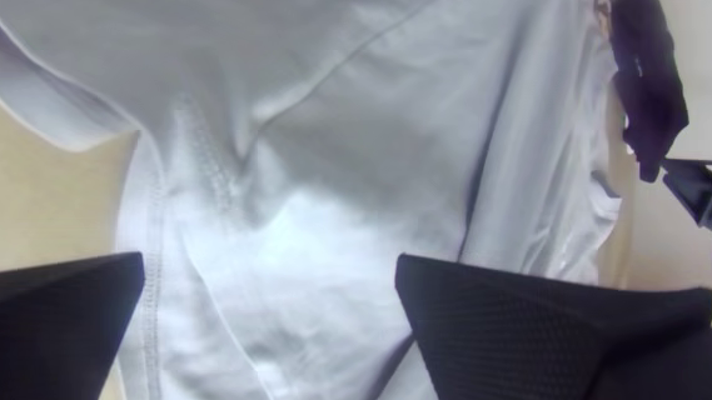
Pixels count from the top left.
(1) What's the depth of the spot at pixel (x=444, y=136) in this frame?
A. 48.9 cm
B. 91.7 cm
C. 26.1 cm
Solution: C. 26.1 cm
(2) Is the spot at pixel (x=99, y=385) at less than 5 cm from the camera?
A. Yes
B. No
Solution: B. No
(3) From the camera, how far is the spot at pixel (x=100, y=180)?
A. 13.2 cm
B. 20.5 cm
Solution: A. 13.2 cm
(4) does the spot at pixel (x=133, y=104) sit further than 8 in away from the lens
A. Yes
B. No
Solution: B. No
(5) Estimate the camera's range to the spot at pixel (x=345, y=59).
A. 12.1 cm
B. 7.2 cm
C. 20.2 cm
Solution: C. 20.2 cm
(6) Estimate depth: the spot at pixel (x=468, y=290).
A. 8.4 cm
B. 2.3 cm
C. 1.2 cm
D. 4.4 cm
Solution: A. 8.4 cm
